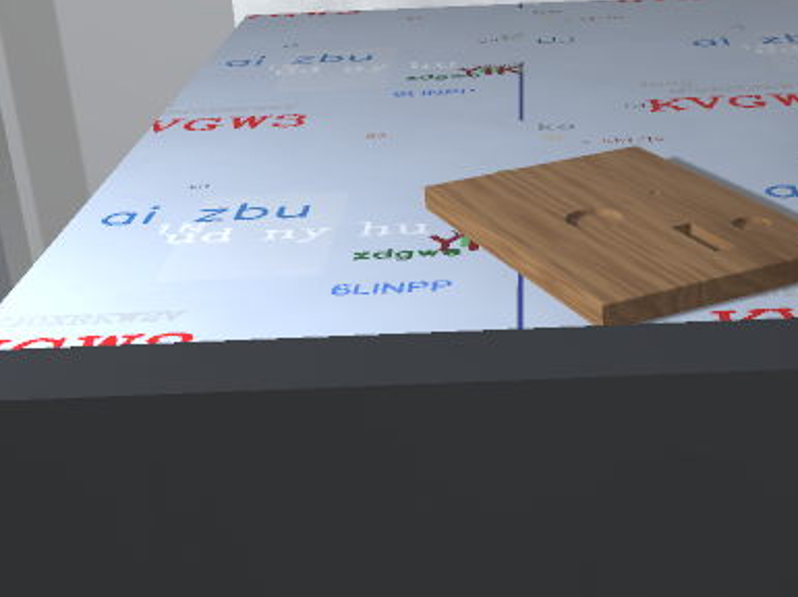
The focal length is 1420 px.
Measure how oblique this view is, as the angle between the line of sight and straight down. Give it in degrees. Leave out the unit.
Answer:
68
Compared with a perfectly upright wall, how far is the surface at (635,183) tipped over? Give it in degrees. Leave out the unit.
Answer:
90
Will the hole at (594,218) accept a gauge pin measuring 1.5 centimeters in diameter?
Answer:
yes
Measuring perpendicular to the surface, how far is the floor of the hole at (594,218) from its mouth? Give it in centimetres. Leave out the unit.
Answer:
0.4
